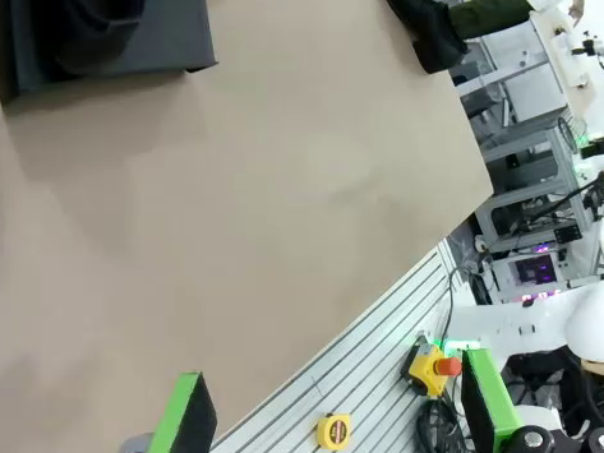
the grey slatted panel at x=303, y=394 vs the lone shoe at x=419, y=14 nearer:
The grey slatted panel.
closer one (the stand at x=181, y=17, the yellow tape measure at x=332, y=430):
The stand.
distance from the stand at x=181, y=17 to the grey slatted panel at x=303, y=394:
22.2 in.
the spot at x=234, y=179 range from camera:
20.8 in.
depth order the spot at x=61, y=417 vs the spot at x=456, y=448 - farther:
The spot at x=456, y=448.
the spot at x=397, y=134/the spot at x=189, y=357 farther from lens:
The spot at x=397, y=134.
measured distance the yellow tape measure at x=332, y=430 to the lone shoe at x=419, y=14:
31.3 in.
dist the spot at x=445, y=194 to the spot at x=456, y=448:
21.3 in.
